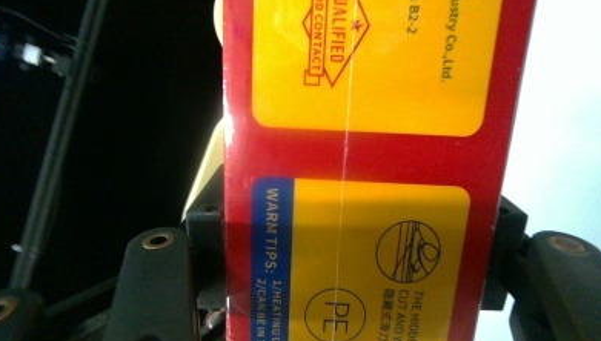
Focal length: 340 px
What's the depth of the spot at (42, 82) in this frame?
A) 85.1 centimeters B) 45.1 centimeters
A
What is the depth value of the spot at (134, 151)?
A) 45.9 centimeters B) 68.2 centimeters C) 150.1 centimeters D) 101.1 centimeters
D
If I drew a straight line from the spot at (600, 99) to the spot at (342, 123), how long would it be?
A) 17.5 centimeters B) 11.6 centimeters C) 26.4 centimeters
C
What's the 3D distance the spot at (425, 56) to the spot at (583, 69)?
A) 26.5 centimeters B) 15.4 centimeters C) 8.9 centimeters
A
